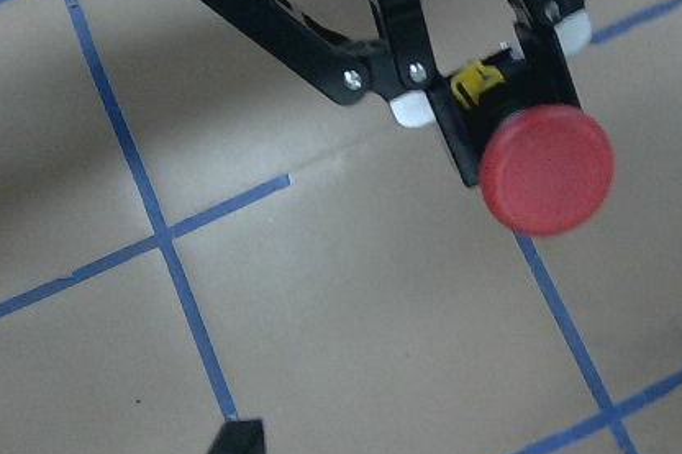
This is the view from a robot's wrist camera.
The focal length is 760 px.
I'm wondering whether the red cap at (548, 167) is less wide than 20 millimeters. Nope.
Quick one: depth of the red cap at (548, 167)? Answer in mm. Approx. 229 millimeters.
